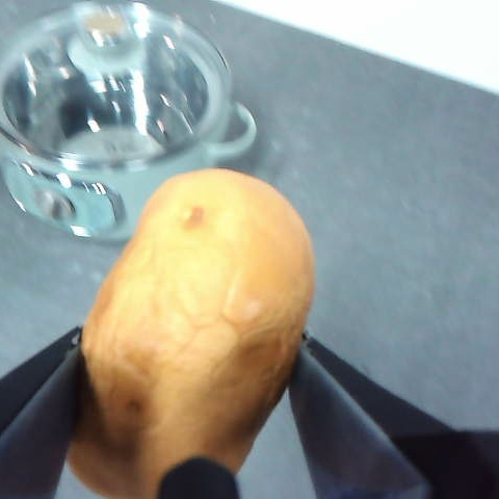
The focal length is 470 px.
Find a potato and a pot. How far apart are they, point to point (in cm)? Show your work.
Potato: at (200, 322), depth ≈ 9.2 cm
Pot: at (111, 125), depth ≈ 59.2 cm
Offset in the image plane ≈ 19.9 cm
Depth offset = 59.2 - 9.2 = 50.0 cm
Total distance = √(offset in the image plane² + depth offset²) = √(19.9² + 50.0²) = 53.8 cm
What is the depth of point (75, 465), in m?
0.11
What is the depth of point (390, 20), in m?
0.71
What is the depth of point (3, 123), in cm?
44.1
